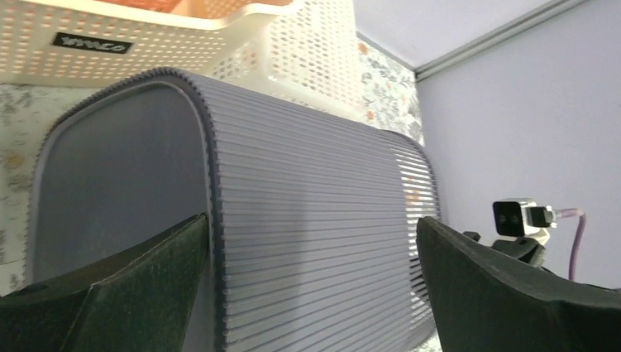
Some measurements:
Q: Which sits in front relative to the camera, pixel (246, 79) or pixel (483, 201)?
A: pixel (246, 79)
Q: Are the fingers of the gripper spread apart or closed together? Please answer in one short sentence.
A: The fingers of the gripper are spread apart.
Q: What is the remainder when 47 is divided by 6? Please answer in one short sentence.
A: The remainder when 47 is divided by 6 is 5.
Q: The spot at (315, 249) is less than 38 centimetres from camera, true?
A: Yes.
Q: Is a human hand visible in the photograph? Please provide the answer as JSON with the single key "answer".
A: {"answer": "no"}
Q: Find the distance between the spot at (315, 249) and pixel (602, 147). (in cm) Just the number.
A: 74.6
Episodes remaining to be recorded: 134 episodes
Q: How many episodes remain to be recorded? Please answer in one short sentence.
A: There are 134 episodes remaining to be recorded.
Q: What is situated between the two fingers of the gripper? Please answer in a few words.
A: A grey ribbed object
